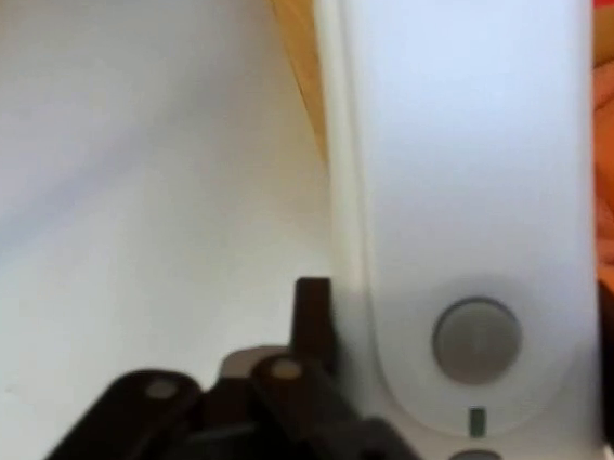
How distant is the surface at (64, 253) from the surface at (422, 318)? (Unit: centimeters)
=> I get 53.9 cm.
Could you estimate how far the remote at pixel (466, 142) is from the camera? (Unit: centimeters)
=> That's 13.6 cm.
From where this photo was taken, how far away is the surface at (83, 128)? (Unit: centimeters)
=> Somewhere near 66.4 cm.
Tell me how far into the scene the surface at (446, 135) sits, measured from the camera. (Unit: centimeters)
=> 13.6 cm.
Report the depth value at the surface at (602, 424). (Unit: centimeters)
=> Its depth is about 14.5 cm.
Tell me the distance between the camera and the surface at (64, 253). (Unit: centimeters)
=> I'd estimate 63.5 cm.
What's the camera's distance to the surface at (510, 280)? (Unit: centimeters)
=> I'd say 14.0 cm.
